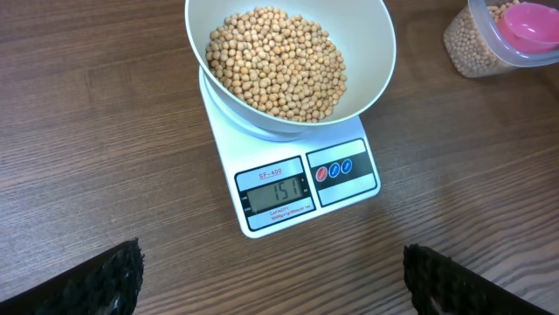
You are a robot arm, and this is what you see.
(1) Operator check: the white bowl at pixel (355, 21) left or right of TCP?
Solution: right
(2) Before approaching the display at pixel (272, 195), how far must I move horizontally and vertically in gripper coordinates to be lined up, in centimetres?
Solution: left: 0.6 centimetres; down: 7.6 centimetres
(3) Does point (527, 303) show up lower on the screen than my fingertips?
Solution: yes
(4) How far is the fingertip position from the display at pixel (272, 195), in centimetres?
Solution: 17.1 centimetres
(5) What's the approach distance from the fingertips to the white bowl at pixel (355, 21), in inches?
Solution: 8.8 inches
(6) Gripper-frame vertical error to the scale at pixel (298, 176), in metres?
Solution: down: 0.064 metres
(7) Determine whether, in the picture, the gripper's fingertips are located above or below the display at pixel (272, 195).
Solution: below
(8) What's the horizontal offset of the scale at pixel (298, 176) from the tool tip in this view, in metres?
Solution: right: 0.018 metres
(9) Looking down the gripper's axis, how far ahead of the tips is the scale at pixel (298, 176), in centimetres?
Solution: 16.8 centimetres
